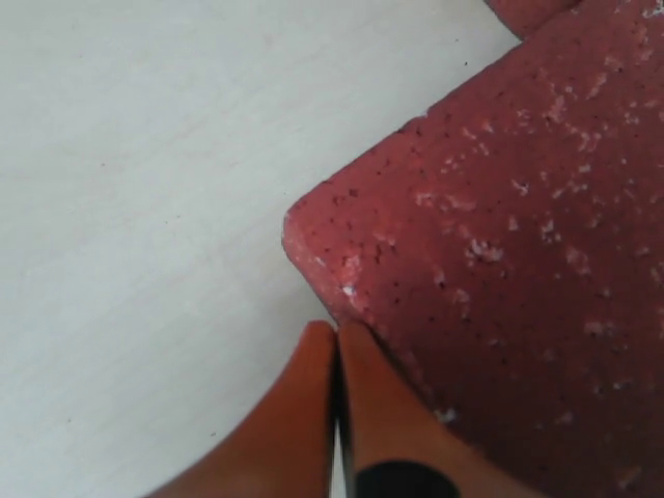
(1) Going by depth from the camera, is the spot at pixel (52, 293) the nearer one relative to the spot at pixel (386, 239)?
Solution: no
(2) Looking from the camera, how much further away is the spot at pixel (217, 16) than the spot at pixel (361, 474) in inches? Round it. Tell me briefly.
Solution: Around 5 inches deeper.
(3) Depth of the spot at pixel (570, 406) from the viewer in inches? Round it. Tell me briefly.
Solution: Its depth is about 4 inches.
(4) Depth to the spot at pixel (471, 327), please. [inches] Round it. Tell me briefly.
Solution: Approximately 4 inches.
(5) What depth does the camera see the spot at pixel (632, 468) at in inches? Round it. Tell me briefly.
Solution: The depth is 4 inches.
